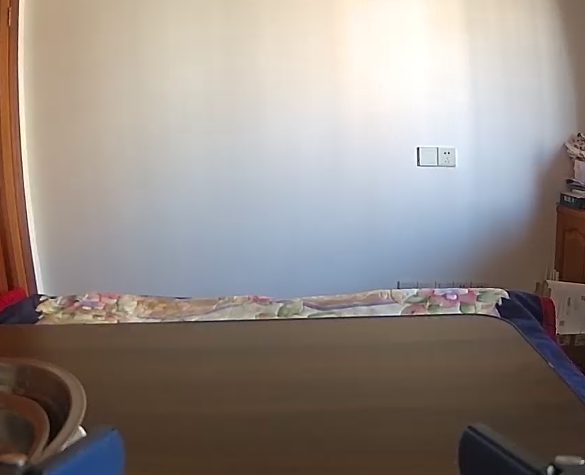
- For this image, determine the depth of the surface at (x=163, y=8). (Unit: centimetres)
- 215.3 centimetres.
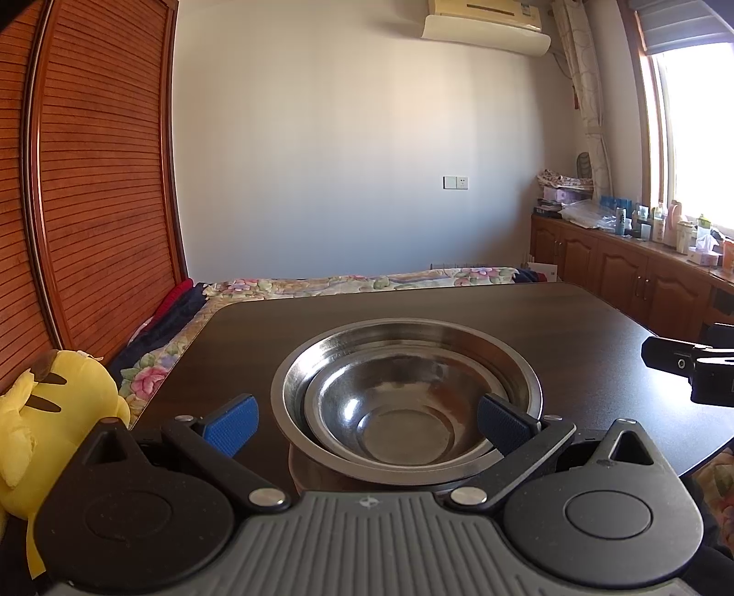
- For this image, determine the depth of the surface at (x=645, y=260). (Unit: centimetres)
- 116.0 centimetres.
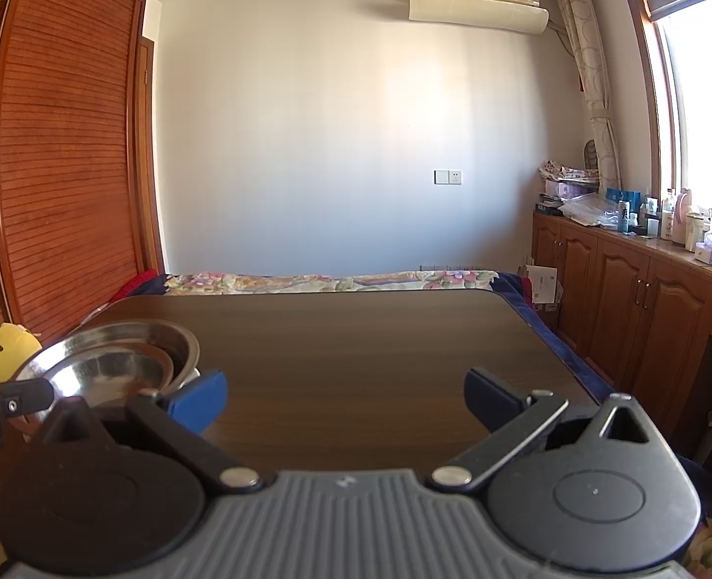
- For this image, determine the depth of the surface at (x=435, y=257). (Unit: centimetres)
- 225.6 centimetres.
